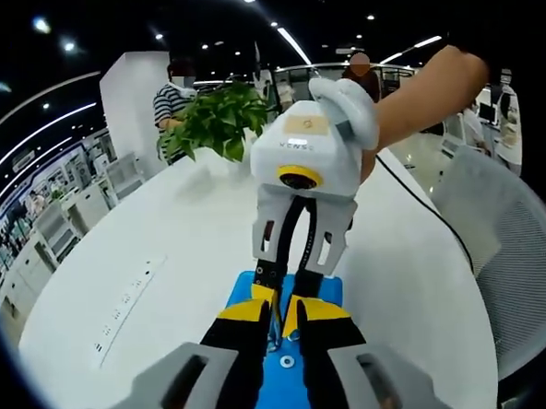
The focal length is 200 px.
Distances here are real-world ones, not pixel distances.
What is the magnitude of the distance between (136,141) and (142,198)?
100.28 inches

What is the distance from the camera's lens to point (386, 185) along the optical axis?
438 millimetres

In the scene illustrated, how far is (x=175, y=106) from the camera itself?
3.617 feet

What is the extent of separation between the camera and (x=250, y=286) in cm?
22.4

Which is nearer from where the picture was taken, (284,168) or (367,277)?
(284,168)

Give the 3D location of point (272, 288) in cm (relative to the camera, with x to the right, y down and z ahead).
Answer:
(-0.1, 6.9, 14.9)

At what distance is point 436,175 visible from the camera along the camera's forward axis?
1.888 m

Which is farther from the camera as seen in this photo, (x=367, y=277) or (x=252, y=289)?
(x=367, y=277)

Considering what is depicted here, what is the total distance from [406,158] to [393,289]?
303.1 cm

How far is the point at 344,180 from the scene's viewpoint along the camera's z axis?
0.111 m

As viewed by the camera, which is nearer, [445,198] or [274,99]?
[445,198]

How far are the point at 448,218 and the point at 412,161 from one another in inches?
108.04

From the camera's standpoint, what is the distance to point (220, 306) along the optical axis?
243mm

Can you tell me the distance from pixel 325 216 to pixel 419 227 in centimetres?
27.4

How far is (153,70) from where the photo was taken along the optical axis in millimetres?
2288

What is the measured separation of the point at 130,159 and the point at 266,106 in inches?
90.13

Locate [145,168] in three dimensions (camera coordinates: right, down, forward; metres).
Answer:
(-2.001, -0.585, 2.541)

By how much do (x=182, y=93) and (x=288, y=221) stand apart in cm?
139.2

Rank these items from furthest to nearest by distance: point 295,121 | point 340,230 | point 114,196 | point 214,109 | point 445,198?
point 114,196 → point 214,109 → point 445,198 → point 340,230 → point 295,121

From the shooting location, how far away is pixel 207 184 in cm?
64.8

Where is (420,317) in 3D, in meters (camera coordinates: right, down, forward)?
(0.182, 0.140, 0.160)

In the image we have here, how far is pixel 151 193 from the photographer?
0.715 m

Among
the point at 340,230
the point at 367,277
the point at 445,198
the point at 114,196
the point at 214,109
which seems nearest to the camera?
the point at 340,230
